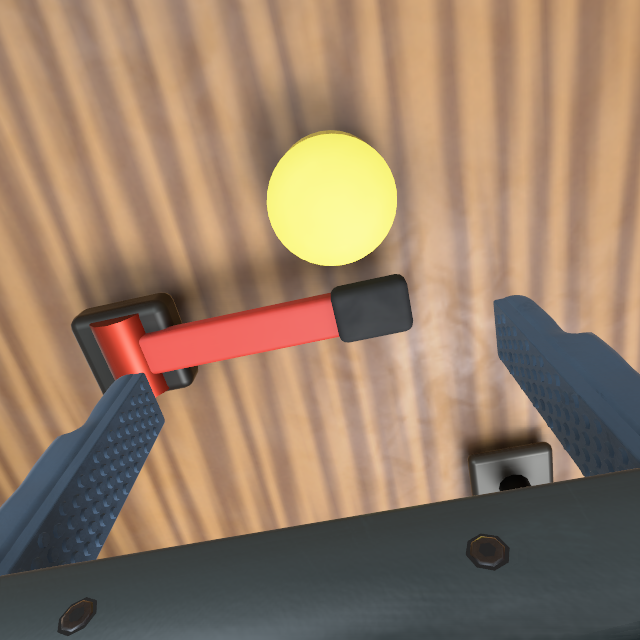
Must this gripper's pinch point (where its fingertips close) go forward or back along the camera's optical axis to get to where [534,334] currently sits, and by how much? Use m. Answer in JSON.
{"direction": "back", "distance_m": 0.033}

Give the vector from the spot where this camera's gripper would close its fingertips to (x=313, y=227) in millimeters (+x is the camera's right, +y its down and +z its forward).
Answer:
(-4, -68, 125)

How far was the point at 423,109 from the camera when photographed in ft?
1.004

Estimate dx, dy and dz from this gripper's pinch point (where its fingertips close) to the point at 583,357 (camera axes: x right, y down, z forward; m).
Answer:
(0.058, -0.006, -0.048)

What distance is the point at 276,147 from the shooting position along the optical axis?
1.035ft

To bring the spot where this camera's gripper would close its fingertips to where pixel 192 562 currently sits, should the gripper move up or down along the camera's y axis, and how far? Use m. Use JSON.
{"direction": "down", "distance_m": 0.018}

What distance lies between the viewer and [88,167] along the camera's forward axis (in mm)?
321

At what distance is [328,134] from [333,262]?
7.3 centimetres

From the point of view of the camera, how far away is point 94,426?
12.7cm

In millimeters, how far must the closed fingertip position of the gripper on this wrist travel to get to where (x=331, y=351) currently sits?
226

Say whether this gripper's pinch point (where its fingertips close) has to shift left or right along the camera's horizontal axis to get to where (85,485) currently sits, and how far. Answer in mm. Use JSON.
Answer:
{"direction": "left", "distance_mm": 56}

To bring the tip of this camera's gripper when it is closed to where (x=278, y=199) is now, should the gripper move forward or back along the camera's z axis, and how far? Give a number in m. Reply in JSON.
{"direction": "forward", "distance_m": 0.121}

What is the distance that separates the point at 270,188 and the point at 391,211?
7.1 cm

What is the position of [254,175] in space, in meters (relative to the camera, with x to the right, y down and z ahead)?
(-0.045, -0.098, 0.323)

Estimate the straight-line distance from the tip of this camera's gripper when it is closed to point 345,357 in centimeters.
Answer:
22.9

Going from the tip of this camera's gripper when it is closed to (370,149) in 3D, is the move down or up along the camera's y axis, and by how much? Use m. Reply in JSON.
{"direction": "up", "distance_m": 0.109}

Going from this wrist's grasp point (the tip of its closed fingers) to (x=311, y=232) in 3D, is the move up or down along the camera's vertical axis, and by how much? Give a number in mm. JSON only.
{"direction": "up", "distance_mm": 65}

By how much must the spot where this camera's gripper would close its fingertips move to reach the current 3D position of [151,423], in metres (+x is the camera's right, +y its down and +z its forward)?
(-0.053, 0.019, -0.003)

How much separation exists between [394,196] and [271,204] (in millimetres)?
71

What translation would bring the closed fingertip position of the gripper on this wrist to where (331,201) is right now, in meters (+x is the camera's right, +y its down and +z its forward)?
(0.007, -0.081, 0.119)
